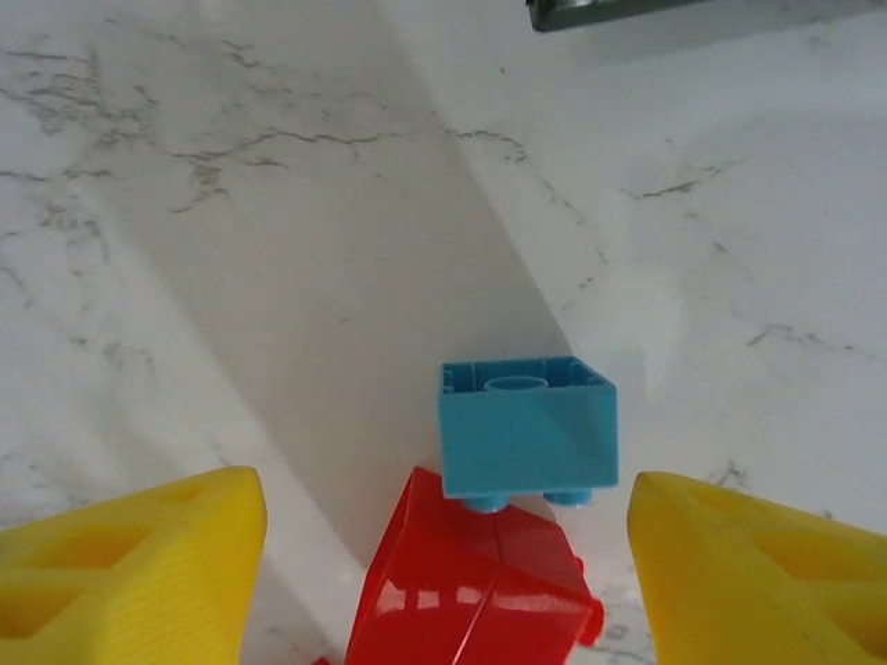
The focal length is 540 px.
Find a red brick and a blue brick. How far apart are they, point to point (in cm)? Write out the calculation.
Red brick: at (473, 588), depth: about 9.9 cm
Blue brick: at (528, 430), depth: about 9.5 cm
Difference across the image: about 3.1 cm
Depth difference = 9.9 - 9.5 = 0.4 cm
Straight-line distance = sqrt(difference across the image^2 + depth difference^2) = sqrt(3.1^2 + 0.4^2) = 3.1 cm
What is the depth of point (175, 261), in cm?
12.4
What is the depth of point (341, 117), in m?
0.120
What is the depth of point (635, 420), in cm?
12.7
